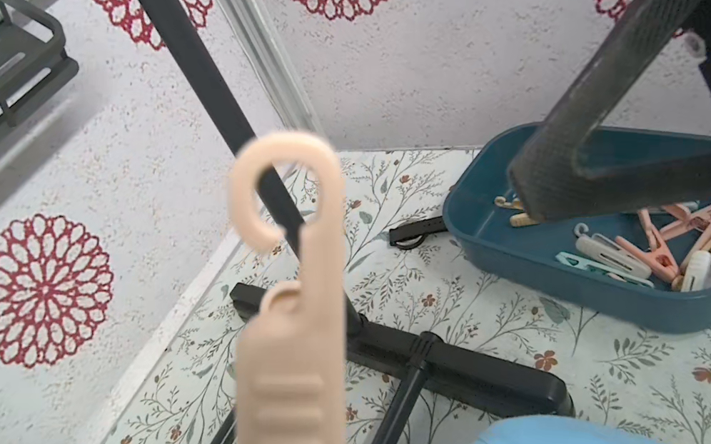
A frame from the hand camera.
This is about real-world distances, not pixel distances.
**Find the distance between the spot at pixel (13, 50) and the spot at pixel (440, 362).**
About 48.4cm

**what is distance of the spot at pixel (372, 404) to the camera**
About 46.1cm

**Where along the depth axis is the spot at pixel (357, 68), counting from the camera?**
About 72.3cm

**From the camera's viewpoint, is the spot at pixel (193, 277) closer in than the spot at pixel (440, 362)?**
Nope

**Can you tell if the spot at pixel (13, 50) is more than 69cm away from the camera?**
Nope

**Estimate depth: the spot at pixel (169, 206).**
About 62.9cm

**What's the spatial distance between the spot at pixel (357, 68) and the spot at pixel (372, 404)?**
About 46.1cm

